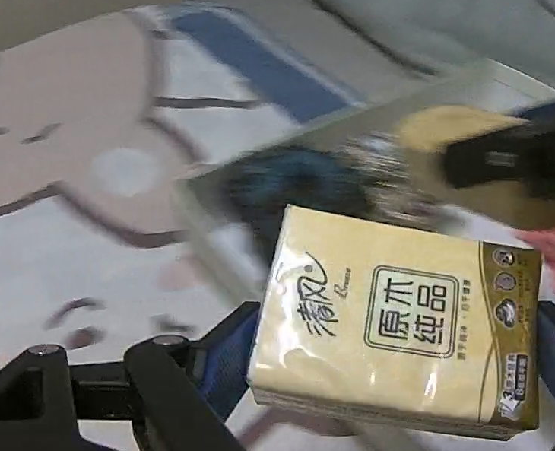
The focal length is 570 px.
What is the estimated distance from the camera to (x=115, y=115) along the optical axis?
463mm

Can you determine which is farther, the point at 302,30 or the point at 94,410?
the point at 302,30

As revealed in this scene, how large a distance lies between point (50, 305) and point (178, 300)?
0.084m

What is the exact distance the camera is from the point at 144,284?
347 millimetres

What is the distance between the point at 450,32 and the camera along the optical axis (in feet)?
1.638

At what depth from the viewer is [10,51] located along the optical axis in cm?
54.3

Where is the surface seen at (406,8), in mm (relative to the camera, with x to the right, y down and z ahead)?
(123, -216, 526)

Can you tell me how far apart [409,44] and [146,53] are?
258 millimetres

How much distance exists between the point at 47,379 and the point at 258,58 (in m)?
0.464

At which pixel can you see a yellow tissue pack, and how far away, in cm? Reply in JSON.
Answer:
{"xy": [401, 322], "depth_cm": 13.2}

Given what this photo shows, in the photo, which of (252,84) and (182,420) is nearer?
(182,420)

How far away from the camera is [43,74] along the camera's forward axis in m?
0.514

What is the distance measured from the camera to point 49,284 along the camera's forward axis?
0.345 meters

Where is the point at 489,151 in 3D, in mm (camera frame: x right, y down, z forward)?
(57, -20, 145)

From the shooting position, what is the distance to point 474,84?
1.493 ft

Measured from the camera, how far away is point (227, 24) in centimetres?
57.0

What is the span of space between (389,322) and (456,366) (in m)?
0.019

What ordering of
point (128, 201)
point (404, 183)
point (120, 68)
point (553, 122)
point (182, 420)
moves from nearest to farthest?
point (182, 420), point (553, 122), point (404, 183), point (128, 201), point (120, 68)
